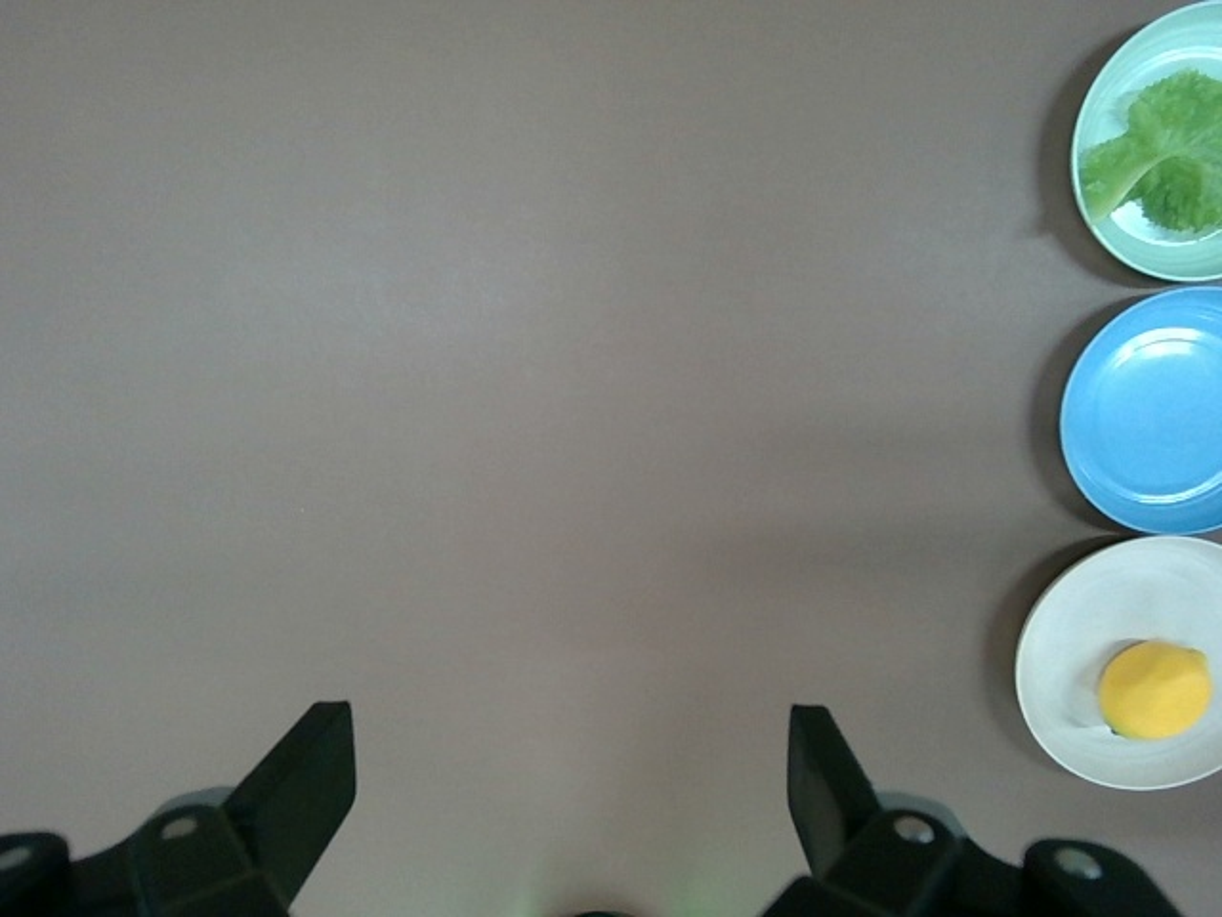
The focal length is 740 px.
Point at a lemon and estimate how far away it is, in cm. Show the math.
Location: (1156, 688)
Edge pixels: (1155, 640), (1155, 738)
Span in the image = 738 - 640 = 98 px
Real span ≈ 7.8 cm
Depth = focal length × real span / span in the image = 740 × 7.8 / 98 = 58.9 cm
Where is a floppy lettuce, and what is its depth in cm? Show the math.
Location: (1165, 163)
Edge pixels: (1150, 86), (1150, 220)
Span in the image = 220 - 86 = 134 px
Real span ≈ 9.7 cm
Depth = focal length × real span / span in the image = 740 × 9.7 / 134 = 53.6 cm
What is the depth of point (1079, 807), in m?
0.66
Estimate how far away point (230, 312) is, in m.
0.61
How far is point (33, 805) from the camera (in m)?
0.69
